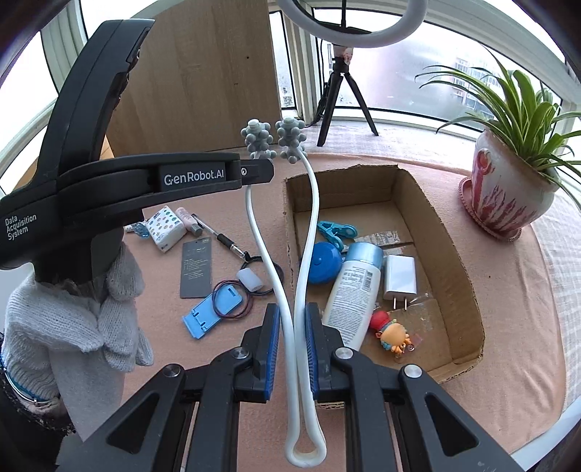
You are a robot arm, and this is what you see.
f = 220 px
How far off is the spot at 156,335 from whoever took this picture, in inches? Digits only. 9.8
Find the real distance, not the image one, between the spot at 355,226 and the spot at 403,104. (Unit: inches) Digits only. 17.4
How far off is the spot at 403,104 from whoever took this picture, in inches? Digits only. 17.6
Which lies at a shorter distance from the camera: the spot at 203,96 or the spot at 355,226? spot at 355,226
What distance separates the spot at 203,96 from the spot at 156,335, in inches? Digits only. 18.8
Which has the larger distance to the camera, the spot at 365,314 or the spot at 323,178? spot at 323,178
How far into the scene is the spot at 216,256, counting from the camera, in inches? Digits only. 12.1
